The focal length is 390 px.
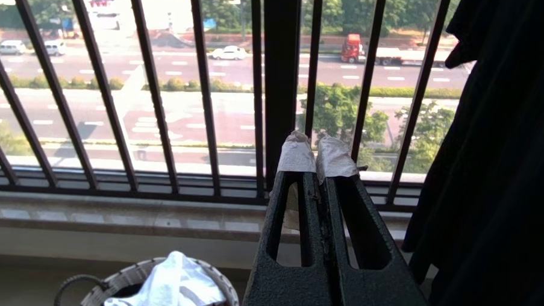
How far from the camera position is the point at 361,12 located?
32.47 inches

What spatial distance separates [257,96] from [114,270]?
82.3 centimetres

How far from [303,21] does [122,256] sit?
36.58 inches

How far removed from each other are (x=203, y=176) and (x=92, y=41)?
0.48 meters

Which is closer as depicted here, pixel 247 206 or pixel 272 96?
pixel 272 96

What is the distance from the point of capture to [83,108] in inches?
41.61

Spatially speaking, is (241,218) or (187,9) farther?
(241,218)

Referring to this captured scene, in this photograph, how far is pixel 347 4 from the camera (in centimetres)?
81.6

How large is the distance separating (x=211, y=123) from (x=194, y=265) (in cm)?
35.5

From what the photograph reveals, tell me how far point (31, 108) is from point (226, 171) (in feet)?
1.80

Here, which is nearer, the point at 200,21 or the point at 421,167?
the point at 200,21

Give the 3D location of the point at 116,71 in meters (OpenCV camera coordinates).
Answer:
(-0.378, -0.197, 0.973)

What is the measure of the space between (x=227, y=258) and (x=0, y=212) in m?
0.69

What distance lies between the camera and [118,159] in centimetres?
117.8

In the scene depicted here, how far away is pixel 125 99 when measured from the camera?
1.02m

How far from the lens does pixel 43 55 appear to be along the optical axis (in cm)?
93.6

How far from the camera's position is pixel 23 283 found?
4.287ft

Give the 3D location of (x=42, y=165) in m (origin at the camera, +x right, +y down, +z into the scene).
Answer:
(-0.662, 0.036, 1.150)

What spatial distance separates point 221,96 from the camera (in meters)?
1.00

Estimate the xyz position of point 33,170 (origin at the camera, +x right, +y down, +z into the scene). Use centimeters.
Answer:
(-73.8, 5.4, 123.2)

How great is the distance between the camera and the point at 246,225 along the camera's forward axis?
3.777 ft
